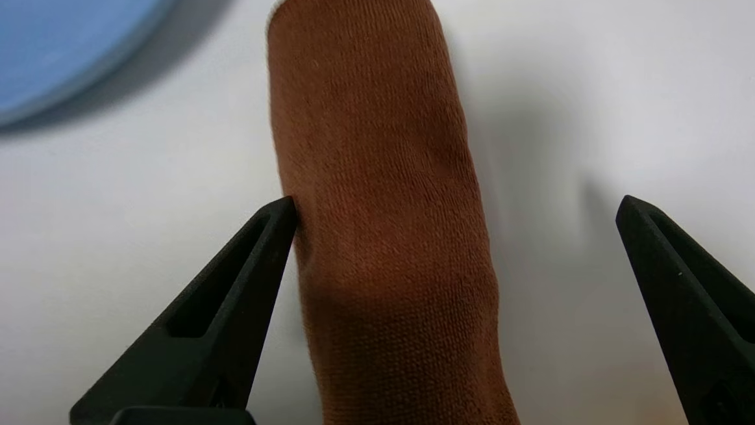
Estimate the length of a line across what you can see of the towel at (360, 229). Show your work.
Real size ≈ 5.6 cm
Edge pixels: (294, 240), (482, 210)
Size in the image = √((482 − 294)² + (240 − 210)²) = 190 px
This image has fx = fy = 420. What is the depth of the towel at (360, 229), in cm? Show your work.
Distance = focal length × real size / size in the image = 420 × 5.6 / 190 = 12.4 cm
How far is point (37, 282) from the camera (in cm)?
14.6
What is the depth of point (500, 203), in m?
0.181
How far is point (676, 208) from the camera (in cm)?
19.6
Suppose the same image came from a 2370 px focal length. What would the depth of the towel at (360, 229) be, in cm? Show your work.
Distance = focal length × real size / size in the image = 2370 × 5.6 / 190 = 69.9 cm
